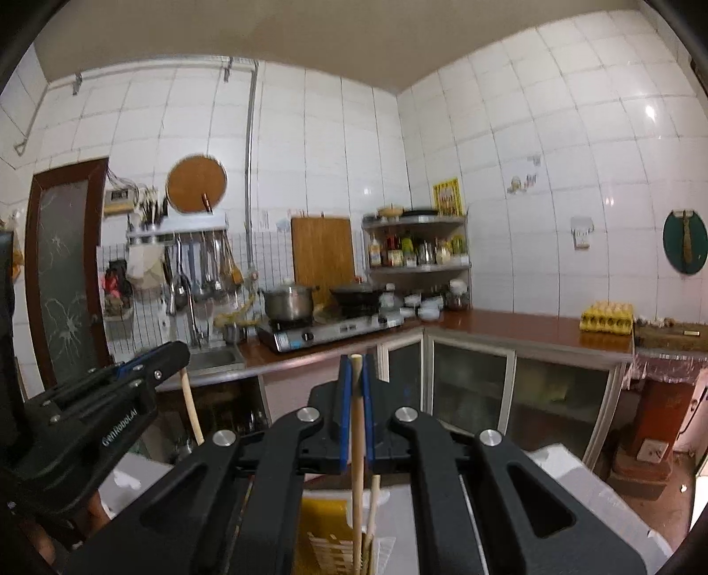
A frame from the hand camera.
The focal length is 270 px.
I need to know: is the corner shelf at pixel (416, 247) over 100 cm from the camera?

yes

Which sits closer to the camera, the surface at (539, 249) or the surface at (422, 290), in this frame?

the surface at (539, 249)

Estimate how far from the lens the surface at (230, 86) is.

131 cm

How far does the surface at (328, 319) lie from the point of view of this shot?

137 cm

